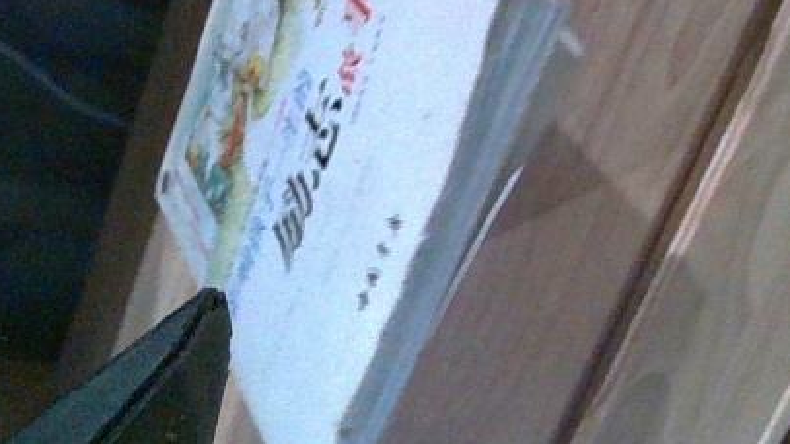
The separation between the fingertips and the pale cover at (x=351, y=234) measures 4 inches.
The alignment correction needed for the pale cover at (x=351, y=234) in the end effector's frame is 2 inches to the left and 2 inches down.
